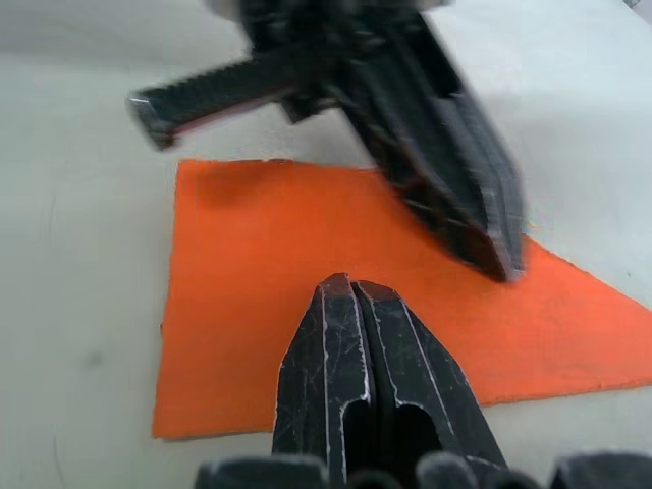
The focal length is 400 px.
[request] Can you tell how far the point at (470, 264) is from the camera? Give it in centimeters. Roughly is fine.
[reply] That's 12 cm.
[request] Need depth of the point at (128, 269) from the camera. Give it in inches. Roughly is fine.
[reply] Approximately 4 in.
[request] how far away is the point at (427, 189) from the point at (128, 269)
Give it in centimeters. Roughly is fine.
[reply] Roughly 8 cm in a straight line.
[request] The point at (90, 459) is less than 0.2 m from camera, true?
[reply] Yes
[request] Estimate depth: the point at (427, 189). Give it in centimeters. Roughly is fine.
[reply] 11 cm, roughly.
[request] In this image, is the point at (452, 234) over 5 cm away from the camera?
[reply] Yes
